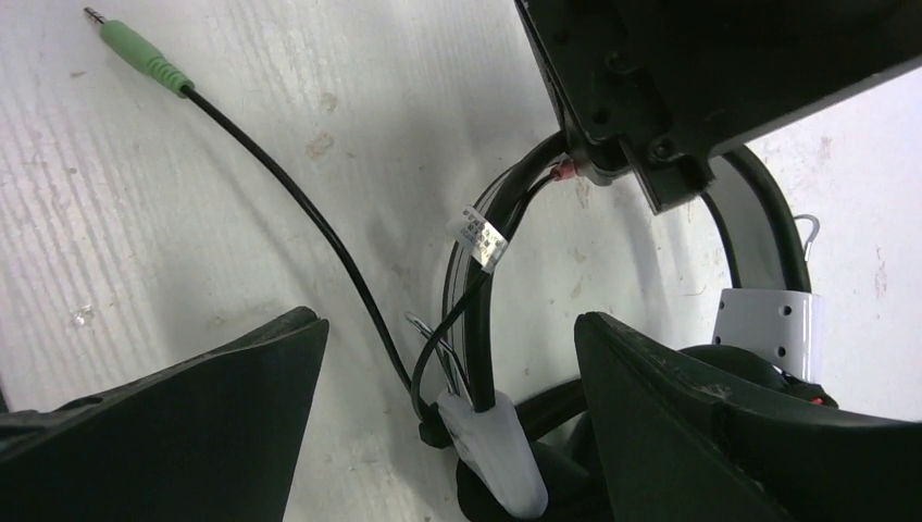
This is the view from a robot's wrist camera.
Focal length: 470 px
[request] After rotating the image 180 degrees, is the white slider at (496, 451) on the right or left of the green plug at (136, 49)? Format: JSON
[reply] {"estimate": "left"}
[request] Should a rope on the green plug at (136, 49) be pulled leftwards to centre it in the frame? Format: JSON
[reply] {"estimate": "no"}
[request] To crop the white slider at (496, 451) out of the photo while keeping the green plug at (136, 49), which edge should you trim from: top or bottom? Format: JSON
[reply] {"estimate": "bottom"}
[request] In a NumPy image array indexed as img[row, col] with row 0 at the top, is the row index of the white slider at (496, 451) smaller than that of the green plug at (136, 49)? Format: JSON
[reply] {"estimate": "no"}
